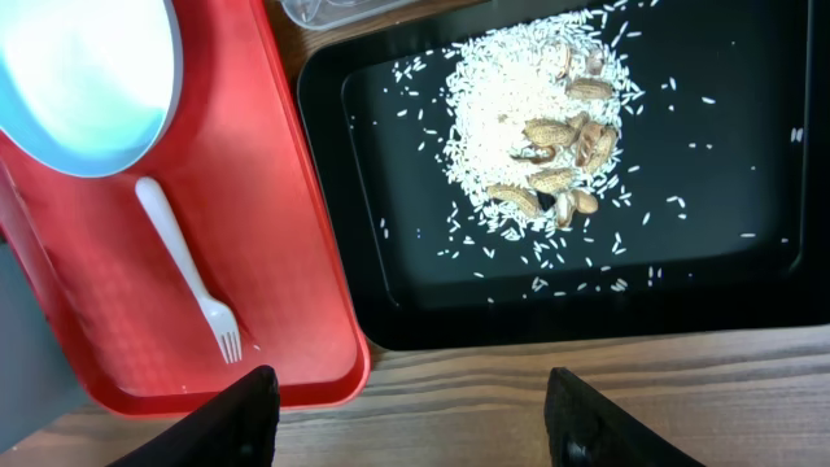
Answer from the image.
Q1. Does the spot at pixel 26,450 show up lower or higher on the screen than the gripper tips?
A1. Lower

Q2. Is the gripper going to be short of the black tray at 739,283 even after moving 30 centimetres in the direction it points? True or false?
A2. False

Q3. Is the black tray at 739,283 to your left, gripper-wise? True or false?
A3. False

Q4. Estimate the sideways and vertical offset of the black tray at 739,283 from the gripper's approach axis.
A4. 19.2 centimetres right and 5.8 centimetres down

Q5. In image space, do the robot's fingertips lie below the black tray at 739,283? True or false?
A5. True

